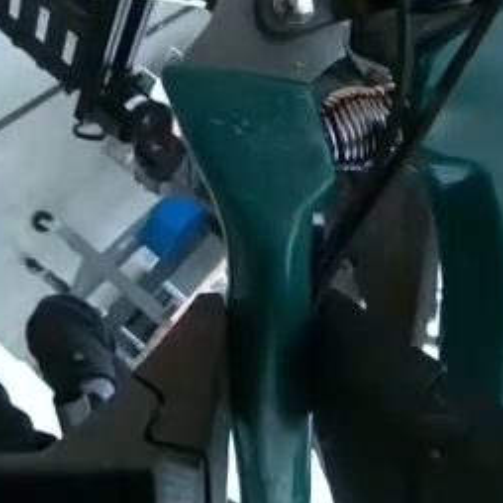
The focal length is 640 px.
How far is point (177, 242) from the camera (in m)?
3.700
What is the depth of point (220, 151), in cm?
9.4
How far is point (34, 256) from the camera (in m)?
4.121
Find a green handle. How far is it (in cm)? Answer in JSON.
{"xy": [248, 117], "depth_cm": 9.5}
